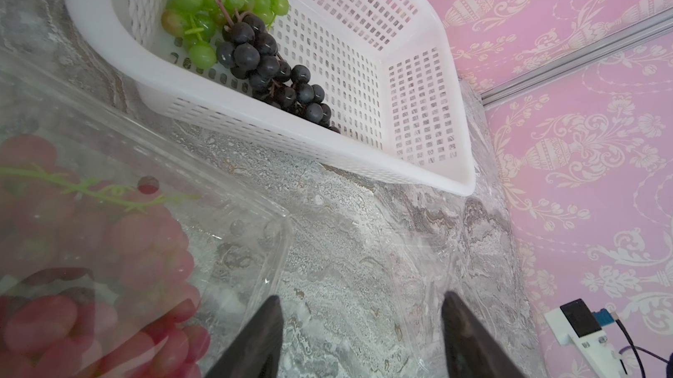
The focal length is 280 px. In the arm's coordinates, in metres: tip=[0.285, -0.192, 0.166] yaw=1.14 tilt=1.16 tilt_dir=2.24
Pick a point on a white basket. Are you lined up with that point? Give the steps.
White basket: pixel (362, 30)
Spot straight below the gripper: (196, 306)
Offset right in the image ≈ 0.127 m
Offset up in the image ≈ 0.328 m
Image right, in the arm's axes = (cos(yaw), sin(yaw)) = (cos(1.14), sin(1.14)) = (0.418, 0.909)
Image up, in the arm's axes = (-sin(yaw), cos(yaw)) = (-0.909, 0.418)
Move = offset right · image right + offset up · image up = 0.127 · (0.418, 0.909) + 0.328 · (-0.909, 0.418) = (-0.245, 0.253) m
New position = tip + move = (0.285, -0.192) + (-0.245, 0.253) = (0.040, 0.061) m
Length of the move = √((-0.245)² + 0.253²) = 0.352 m
Lined up (within 0.02 m)? 0.352 ≥ 0.02, so no
